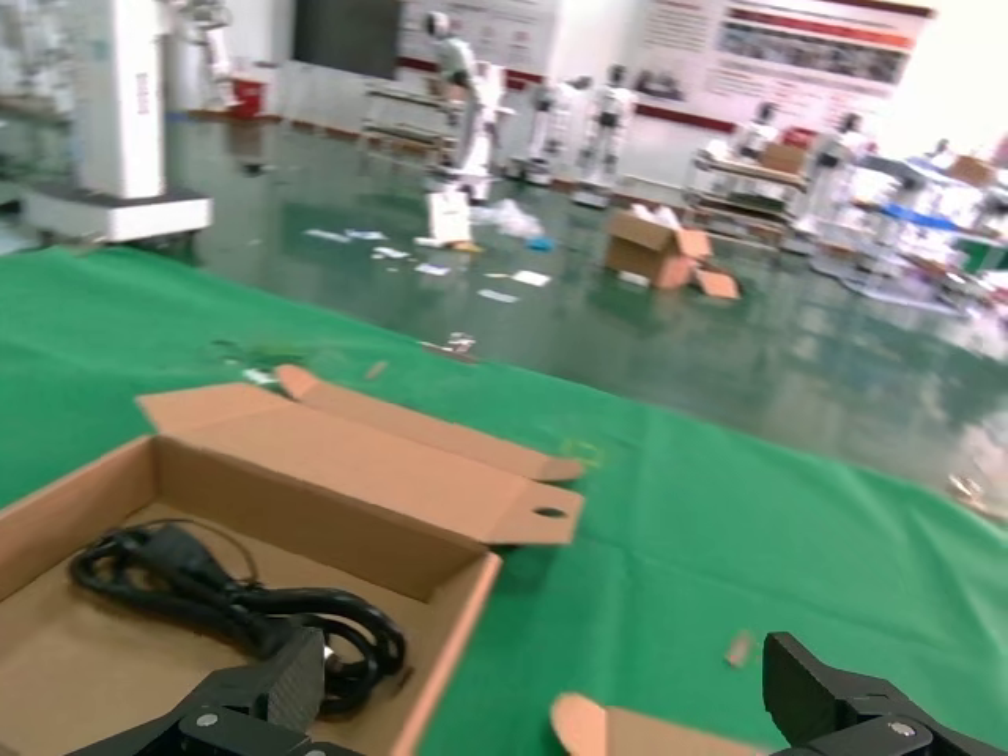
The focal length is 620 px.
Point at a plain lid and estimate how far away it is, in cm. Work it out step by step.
Pixel: (470, 500)
Edge pixels: (153, 395), (572, 533)
Size in pixels = sqrt((572 - 153)**2 + (533 - 395)**2) = 441 px
Real size ~ 32.1 cm
Depth = focal length * real size / size in pixels = 620 * 32.1 / 441 = 45.1 cm
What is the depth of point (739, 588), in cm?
45.8
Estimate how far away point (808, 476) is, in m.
0.631
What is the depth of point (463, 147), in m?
5.160
